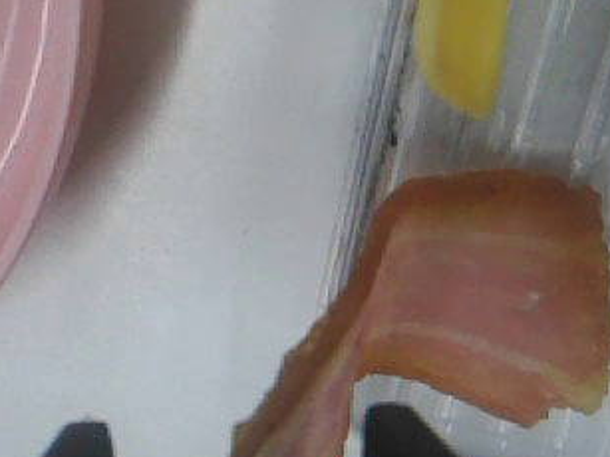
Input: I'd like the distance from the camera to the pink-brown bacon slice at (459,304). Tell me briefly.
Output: About 0.191 m from the camera.
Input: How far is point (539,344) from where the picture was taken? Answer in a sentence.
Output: I'd say 0.192 m.
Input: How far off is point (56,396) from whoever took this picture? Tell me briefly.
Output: 0.224 m.
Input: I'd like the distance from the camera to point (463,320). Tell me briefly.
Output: About 0.192 m from the camera.
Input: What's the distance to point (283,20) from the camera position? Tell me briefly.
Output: Roughly 0.187 m.
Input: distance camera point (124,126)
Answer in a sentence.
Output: That's 0.199 m.
